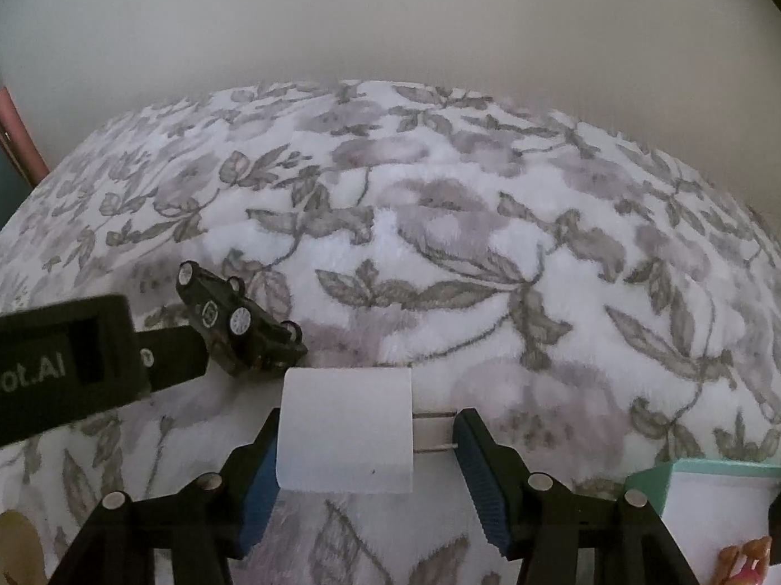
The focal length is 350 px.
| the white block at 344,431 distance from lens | 99 mm |
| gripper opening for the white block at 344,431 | 41 mm |
